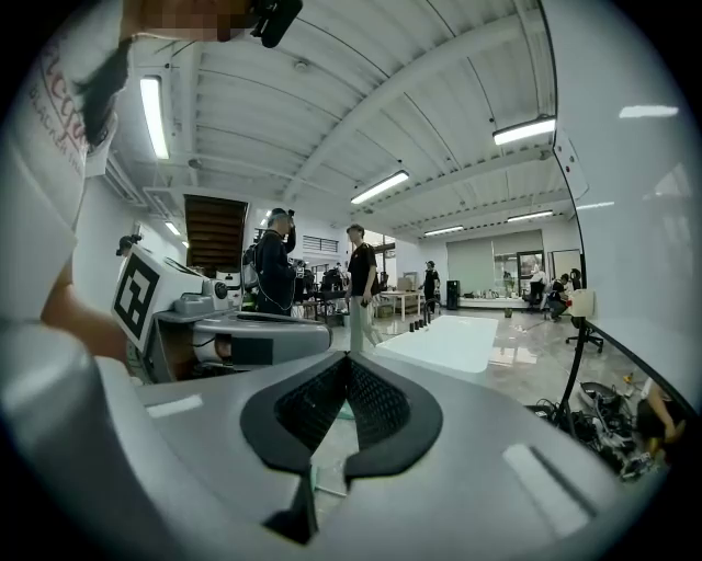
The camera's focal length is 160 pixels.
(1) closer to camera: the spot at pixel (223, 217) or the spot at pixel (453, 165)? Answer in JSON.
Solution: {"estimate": "spot at pixel (453, 165)"}
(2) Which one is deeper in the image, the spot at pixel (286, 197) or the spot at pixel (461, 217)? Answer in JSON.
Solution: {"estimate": "spot at pixel (461, 217)"}
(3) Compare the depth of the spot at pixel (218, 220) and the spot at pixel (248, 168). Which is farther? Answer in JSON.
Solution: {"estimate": "spot at pixel (218, 220)"}
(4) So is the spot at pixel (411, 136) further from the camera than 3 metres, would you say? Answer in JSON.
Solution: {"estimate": false}
